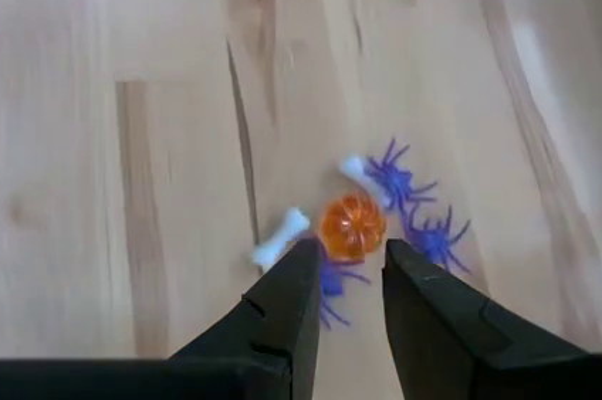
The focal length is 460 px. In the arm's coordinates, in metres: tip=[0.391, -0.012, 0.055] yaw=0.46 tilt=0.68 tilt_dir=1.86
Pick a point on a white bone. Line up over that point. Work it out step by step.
White bone: at (296, 224)
Where the gripper would land: (320, 290)
Gap right in the image ≈ -0.009 m
Gap up in the image ≈ 0.024 m
Image right, in the arm's axes = (cos(yaw), sin(yaw)) = (cos(0.46), sin(0.46)) = (0.896, 0.444)
Image up, in the arm's axes = (-sin(yaw), cos(yaw)) = (-0.444, 0.896)
Move = gap right × image right + gap up × image up = -0.009 × (0.896, 0.444) + 0.024 × (-0.444, 0.896) = (-0.019, 0.018) m
New position = tip + move = (0.391, -0.012) + (-0.019, 0.018) = (0.372, 0.006) m
Length of the move = √((-0.019)² + 0.018²) = 0.026 m
Lined up before moving (within 0.02 m)? 0.026 ≥ 0.02, so no
